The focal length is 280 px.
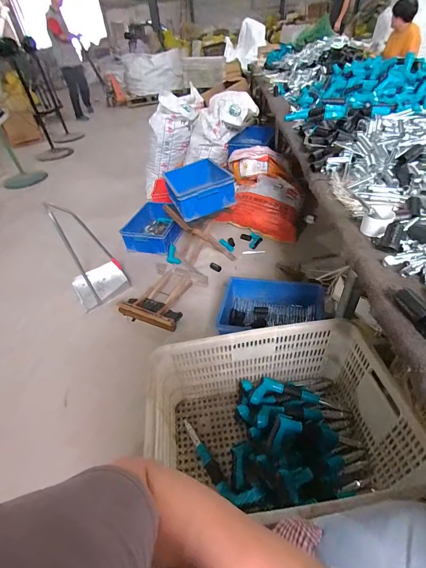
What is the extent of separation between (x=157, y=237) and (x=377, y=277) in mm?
1256

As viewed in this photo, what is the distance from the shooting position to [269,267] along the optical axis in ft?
4.86

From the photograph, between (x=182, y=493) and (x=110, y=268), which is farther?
(x=110, y=268)

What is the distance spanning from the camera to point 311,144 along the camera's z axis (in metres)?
1.08

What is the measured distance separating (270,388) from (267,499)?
0.989ft

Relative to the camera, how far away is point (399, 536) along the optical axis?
39.3 cm

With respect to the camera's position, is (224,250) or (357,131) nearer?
(357,131)

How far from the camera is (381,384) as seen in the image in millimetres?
720

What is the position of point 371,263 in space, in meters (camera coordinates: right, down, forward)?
(0.343, -0.044, 0.604)

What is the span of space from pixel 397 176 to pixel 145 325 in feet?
3.62

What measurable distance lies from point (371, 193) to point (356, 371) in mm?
514

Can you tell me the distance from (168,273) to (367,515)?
120.6 cm

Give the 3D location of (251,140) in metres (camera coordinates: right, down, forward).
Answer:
(0.277, -1.046, 2.030)

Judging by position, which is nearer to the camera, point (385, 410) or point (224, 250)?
point (385, 410)

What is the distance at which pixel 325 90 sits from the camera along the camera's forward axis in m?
1.59

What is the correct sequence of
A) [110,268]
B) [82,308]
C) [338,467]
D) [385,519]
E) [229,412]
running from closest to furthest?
[385,519] < [338,467] < [229,412] < [82,308] < [110,268]

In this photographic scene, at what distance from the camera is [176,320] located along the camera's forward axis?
126.5 cm

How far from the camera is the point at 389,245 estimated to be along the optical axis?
60.8 centimetres

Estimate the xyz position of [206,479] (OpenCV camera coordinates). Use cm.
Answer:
(-1.8, 56.8, 81.1)

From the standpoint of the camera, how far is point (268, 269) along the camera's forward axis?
58.02 inches

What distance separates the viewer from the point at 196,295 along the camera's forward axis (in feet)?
4.48

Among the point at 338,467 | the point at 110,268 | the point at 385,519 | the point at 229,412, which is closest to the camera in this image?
the point at 385,519

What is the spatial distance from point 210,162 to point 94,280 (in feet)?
3.02
